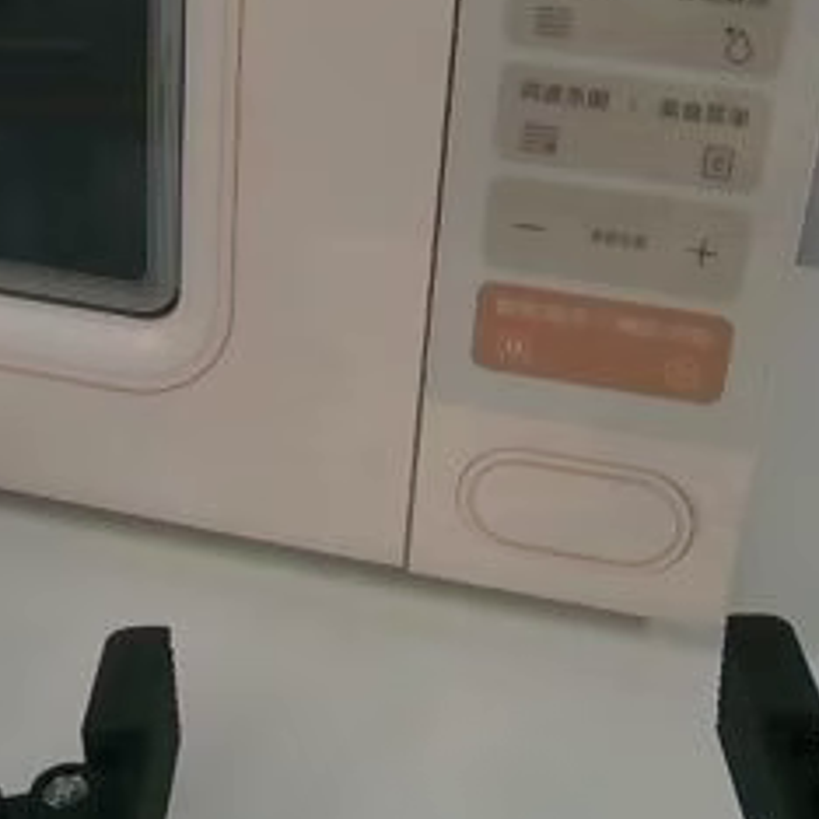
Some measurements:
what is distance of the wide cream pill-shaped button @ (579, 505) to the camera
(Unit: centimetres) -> 33.6 cm.
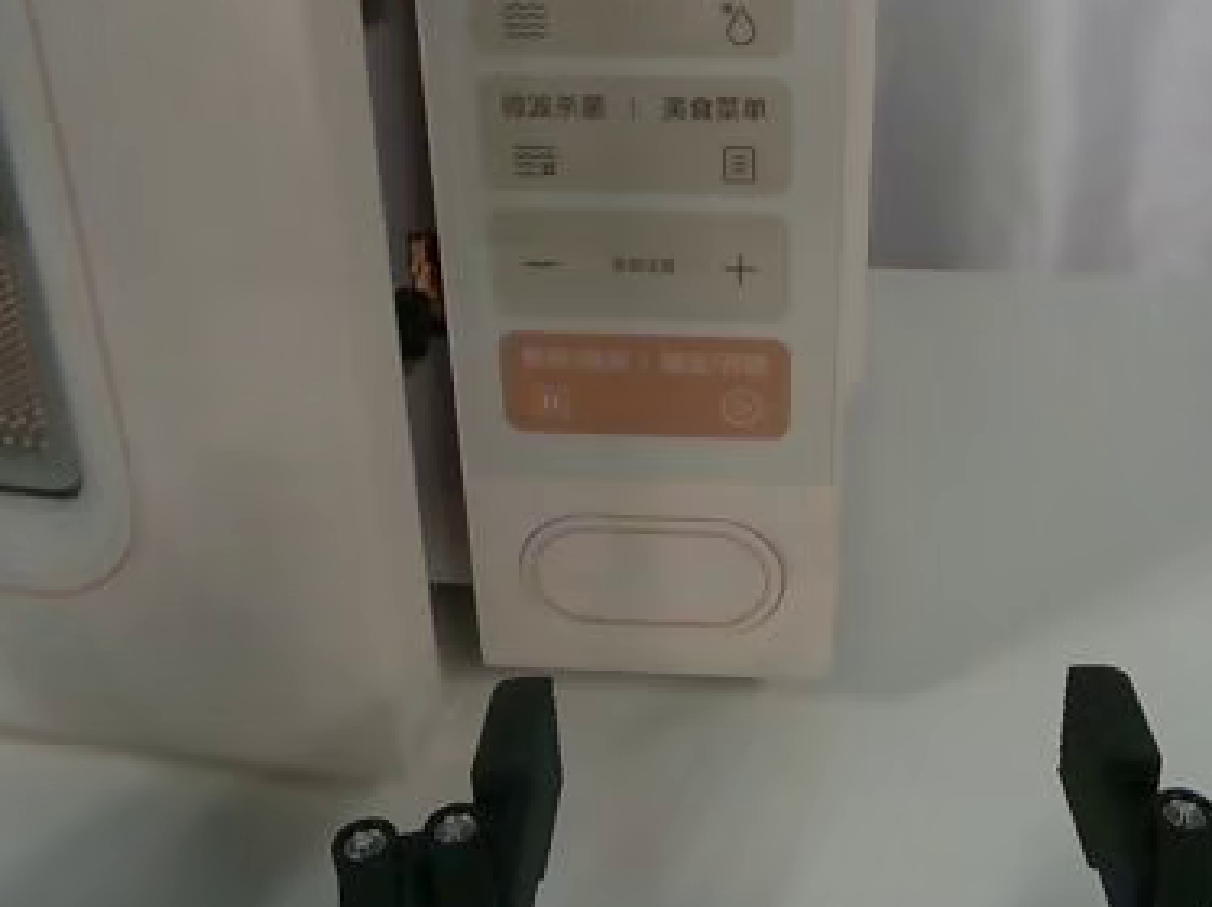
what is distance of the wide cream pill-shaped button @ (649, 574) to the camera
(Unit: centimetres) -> 27.8 cm.
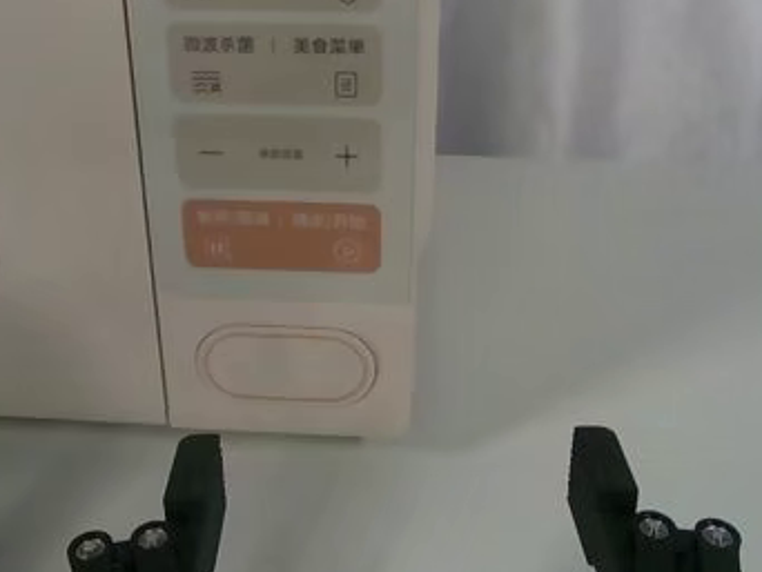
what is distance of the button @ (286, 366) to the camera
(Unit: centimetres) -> 27.8 cm.
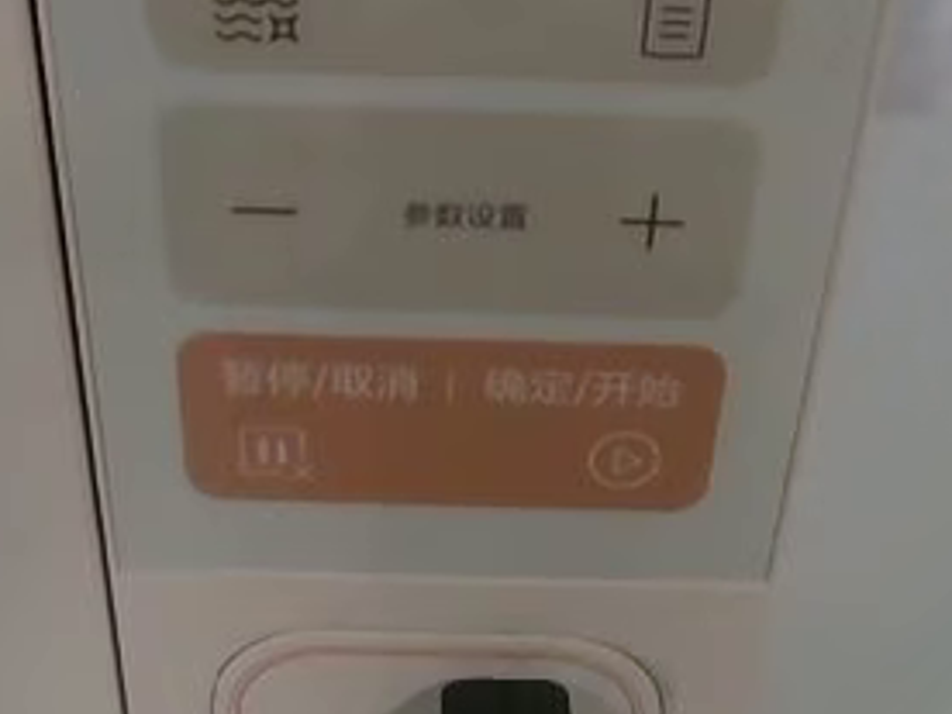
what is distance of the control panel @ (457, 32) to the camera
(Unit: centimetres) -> 12.6 cm.
